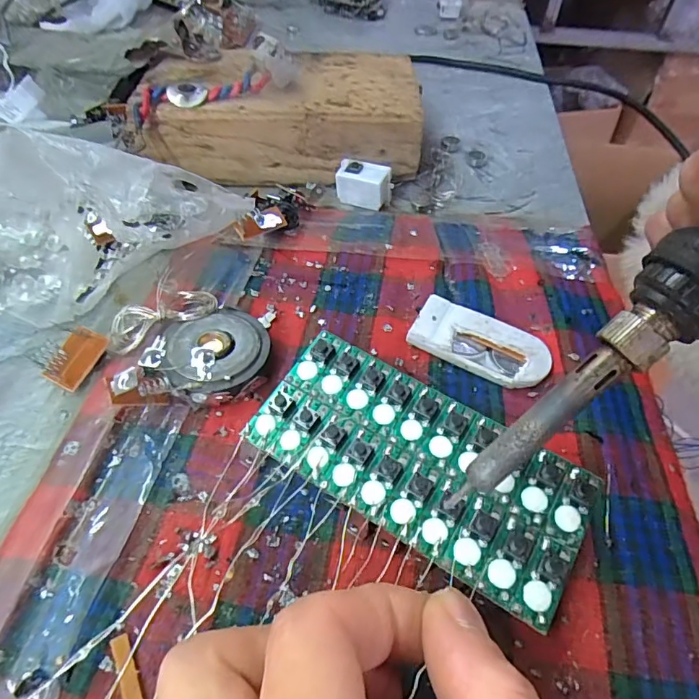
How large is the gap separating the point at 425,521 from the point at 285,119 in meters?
0.192

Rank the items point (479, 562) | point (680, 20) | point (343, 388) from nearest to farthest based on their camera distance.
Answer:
point (479, 562)
point (343, 388)
point (680, 20)

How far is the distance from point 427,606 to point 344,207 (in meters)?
0.193

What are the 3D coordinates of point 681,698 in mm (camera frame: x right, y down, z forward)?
(80, 84, 118)

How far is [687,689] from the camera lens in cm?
11.9

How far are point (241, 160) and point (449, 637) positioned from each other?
0.744 ft

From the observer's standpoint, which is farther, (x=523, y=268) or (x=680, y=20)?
(x=680, y=20)

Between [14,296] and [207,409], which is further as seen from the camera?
[14,296]

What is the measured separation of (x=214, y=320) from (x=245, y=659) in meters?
0.113

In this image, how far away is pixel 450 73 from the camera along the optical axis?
367 millimetres

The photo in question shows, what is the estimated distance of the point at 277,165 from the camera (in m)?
0.250

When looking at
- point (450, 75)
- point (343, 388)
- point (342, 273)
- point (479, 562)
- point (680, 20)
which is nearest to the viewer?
point (479, 562)

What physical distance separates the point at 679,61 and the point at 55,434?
1787mm

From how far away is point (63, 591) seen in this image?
0.130m

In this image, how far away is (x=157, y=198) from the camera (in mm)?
189

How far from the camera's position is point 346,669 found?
8.3 cm

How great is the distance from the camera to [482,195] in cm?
26.6

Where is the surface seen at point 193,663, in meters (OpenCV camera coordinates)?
(-0.029, 0.059, 0.092)

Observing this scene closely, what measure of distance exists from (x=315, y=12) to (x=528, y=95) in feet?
0.709

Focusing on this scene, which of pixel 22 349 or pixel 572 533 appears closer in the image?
pixel 572 533

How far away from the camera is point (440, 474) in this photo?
139 mm

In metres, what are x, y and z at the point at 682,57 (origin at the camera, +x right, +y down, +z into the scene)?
(0.921, -0.809, 1.362)

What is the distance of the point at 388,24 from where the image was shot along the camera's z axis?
42.9 centimetres
